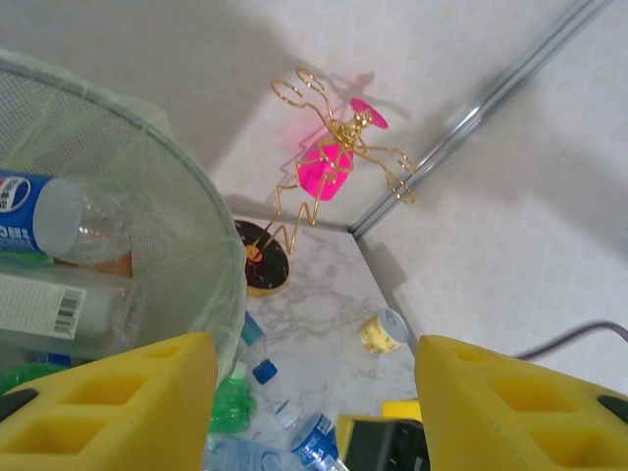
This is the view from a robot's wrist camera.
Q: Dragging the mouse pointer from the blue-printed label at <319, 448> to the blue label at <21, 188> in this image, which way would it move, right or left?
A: Left.
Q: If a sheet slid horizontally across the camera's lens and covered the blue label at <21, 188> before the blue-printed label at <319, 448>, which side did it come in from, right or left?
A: Left.
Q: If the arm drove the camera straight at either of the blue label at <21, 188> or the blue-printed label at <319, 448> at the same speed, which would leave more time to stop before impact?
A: The blue-printed label.
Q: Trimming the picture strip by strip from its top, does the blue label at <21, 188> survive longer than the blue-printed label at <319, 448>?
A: No.
